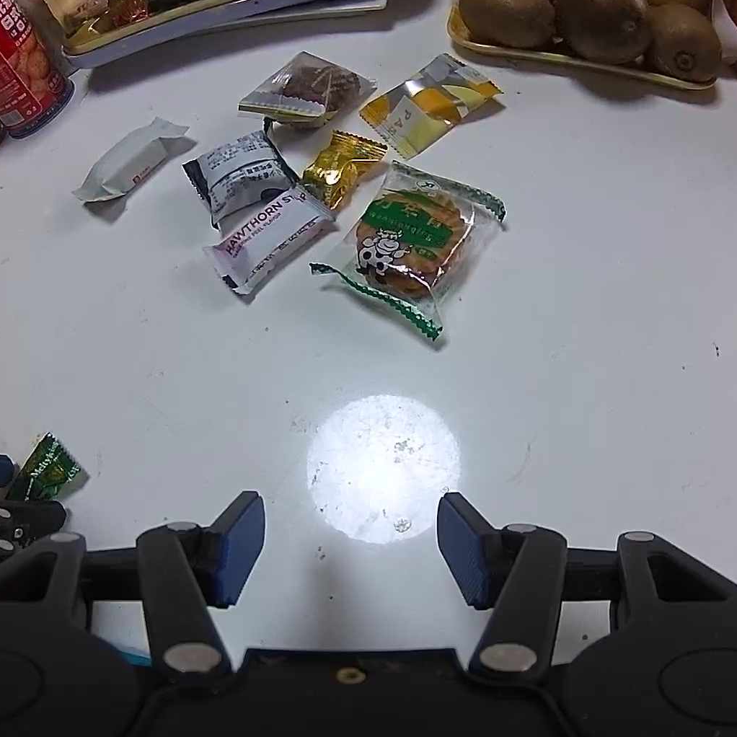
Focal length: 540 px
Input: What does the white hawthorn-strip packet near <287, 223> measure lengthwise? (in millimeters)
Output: about 63 millimetres
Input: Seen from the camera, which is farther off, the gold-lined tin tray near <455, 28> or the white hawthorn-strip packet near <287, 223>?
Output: the gold-lined tin tray
